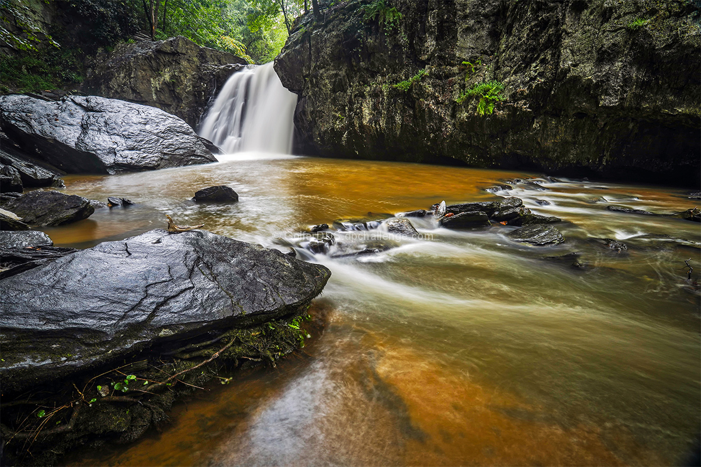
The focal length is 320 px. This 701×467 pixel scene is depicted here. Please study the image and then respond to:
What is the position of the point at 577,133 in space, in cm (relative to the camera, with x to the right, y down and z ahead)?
(598, -263, 850)

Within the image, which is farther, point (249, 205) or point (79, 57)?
point (79, 57)

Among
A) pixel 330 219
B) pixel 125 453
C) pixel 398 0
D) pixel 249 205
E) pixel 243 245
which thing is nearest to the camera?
pixel 125 453

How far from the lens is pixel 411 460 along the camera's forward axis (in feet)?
4.56

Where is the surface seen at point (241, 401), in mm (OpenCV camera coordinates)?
(-589, 908, 1743)

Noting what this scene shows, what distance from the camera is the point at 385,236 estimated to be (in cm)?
464

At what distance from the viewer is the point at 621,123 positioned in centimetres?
778

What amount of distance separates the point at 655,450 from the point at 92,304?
2821mm

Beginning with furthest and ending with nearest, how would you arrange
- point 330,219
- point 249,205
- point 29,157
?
point 29,157 > point 249,205 > point 330,219

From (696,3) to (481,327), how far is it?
817 centimetres

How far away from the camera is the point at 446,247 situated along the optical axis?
14.1 feet

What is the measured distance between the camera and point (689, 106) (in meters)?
6.46

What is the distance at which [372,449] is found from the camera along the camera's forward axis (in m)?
1.45

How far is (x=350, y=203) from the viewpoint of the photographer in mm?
6164

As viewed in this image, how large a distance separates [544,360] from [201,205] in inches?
225

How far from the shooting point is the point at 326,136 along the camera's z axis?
1341 cm

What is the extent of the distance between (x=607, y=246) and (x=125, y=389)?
5086 mm

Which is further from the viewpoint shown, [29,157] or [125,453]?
[29,157]

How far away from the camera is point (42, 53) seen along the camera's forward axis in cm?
1522

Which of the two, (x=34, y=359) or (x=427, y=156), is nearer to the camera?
(x=34, y=359)

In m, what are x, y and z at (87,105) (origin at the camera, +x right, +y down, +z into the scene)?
(-8.52, -4.14, 10.46)

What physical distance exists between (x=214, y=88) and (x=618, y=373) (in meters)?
18.9

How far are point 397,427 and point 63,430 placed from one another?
149 centimetres
